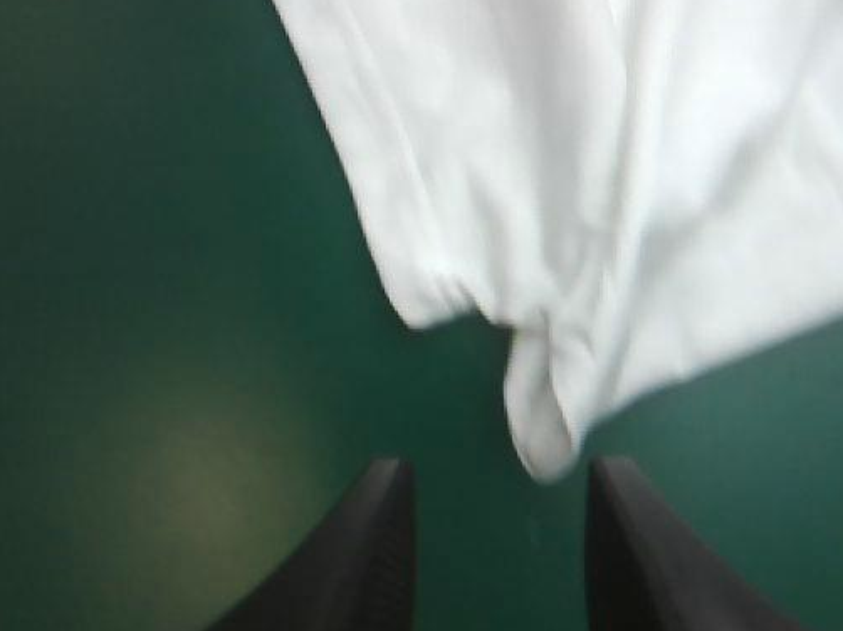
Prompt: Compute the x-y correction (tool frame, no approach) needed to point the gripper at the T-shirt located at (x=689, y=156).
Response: right 5.8 cm, up 2.3 cm

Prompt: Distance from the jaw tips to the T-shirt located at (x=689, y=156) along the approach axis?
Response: 15.0 cm

